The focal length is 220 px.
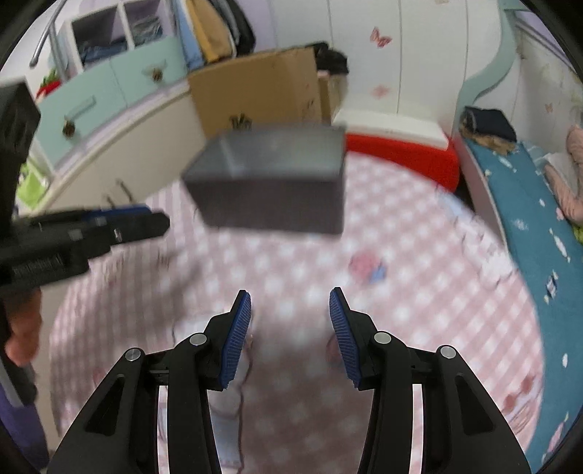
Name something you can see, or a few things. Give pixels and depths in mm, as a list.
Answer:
- cardboard box [262, 88]: 634 mm

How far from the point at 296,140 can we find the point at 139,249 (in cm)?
21.9

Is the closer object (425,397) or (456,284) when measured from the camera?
(425,397)

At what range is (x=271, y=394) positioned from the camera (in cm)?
12.5

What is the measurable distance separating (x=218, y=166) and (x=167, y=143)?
767 mm

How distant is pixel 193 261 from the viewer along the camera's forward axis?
0.207 metres

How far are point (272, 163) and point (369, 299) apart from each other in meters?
0.126

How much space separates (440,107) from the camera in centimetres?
94.1

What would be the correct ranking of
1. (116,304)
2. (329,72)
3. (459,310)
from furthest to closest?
1. (329,72)
2. (116,304)
3. (459,310)

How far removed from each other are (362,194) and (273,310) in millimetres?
151

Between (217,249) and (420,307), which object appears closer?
(420,307)

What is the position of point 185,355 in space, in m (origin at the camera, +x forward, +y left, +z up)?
(0.066, 0.036, -0.039)

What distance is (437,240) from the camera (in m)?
0.176

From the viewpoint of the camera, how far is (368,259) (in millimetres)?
179

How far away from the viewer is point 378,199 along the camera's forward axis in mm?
220

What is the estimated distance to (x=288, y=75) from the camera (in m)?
0.589

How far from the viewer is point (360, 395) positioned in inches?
4.54

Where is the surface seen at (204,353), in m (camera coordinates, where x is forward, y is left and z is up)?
(0.071, 0.030, -0.040)
